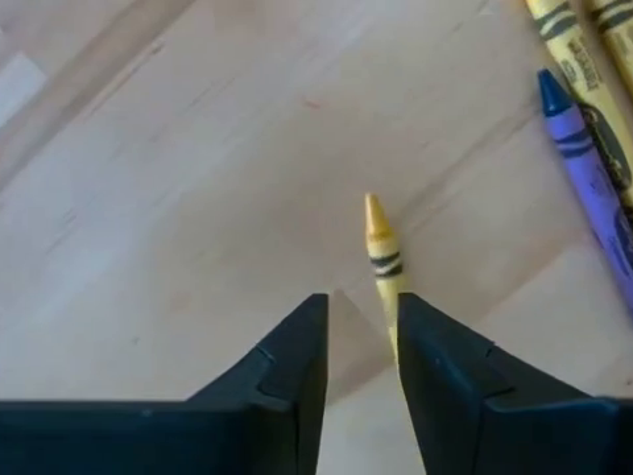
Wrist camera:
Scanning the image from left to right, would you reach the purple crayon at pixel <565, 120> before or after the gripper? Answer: After
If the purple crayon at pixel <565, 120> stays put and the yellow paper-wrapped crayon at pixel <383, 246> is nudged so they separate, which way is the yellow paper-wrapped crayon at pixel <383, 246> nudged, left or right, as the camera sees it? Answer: Left
